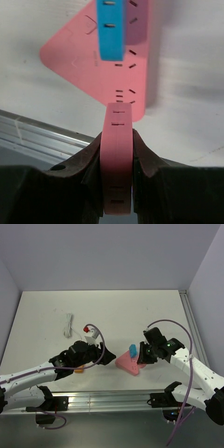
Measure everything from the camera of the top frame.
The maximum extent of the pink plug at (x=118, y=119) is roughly 7 centimetres.
